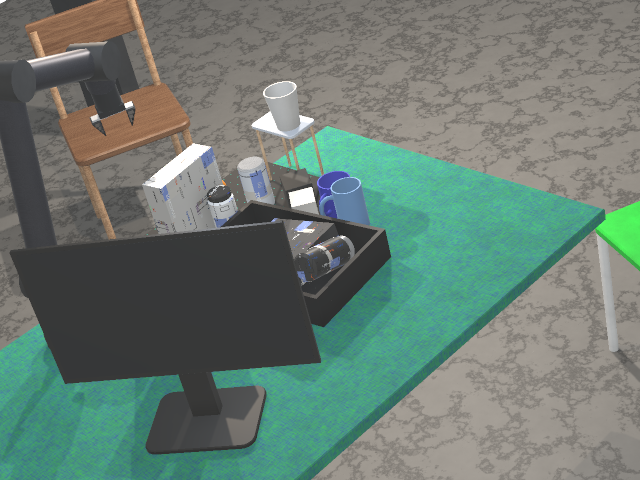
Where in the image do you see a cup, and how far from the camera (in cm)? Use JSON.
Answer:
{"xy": [283, 105], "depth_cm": 296.7}

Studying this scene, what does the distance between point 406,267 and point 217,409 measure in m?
0.55

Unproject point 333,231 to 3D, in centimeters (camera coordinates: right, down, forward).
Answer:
(3.0, -1.9, 277.5)

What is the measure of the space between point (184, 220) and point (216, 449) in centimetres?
69.0

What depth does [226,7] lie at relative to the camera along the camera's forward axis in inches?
259.66

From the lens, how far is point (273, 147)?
5.25 meters

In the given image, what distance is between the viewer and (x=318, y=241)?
8.985ft

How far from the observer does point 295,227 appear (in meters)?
2.82

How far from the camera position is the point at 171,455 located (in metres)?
2.39

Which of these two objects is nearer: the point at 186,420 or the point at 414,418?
the point at 186,420

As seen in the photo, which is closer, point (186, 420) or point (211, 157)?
point (186, 420)

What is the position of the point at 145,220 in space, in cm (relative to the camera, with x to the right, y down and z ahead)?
(-68.6, -7.7, 497.9)

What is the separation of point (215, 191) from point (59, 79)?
464 millimetres

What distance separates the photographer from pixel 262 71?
586.9cm

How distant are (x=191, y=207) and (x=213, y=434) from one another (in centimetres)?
67.8

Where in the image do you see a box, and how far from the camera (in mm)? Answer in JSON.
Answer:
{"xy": [184, 191], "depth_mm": 2876}

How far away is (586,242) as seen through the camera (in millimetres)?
4247

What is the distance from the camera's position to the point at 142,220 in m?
4.98

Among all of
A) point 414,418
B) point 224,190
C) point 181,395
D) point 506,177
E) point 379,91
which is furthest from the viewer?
point 379,91
